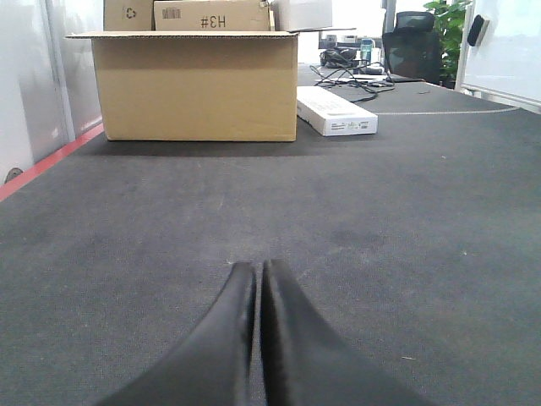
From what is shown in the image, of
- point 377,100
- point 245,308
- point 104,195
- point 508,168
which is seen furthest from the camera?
point 377,100

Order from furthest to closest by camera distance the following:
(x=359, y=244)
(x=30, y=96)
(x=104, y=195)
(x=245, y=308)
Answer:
(x=30, y=96), (x=104, y=195), (x=359, y=244), (x=245, y=308)

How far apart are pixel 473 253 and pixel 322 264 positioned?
0.597 ft

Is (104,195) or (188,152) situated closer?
(104,195)

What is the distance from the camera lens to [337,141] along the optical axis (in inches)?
39.01

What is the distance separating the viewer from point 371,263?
477 mm

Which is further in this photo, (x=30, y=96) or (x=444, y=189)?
(x=30, y=96)

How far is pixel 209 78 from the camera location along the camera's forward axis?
3.030ft

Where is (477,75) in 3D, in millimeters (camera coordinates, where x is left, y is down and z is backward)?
(-841, -430, -1661)

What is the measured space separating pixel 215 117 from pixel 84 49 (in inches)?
19.18

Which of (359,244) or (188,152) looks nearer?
(359,244)

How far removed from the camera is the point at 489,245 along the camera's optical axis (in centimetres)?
51.4

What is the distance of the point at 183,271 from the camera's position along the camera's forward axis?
46.3cm

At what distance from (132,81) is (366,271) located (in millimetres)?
698

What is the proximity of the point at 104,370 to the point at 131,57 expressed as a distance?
73.1 cm

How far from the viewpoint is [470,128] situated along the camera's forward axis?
111.0 cm

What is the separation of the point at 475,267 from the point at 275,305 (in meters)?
0.446

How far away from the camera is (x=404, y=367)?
1.088 feet

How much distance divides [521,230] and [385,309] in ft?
0.906

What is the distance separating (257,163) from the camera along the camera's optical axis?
2.735 feet

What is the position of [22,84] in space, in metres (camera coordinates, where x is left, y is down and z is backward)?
(0.489, -0.204, -0.853)

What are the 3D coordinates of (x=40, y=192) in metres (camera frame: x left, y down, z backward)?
(0.366, 0.013, -0.692)

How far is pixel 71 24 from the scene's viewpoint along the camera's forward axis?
3.555 feet
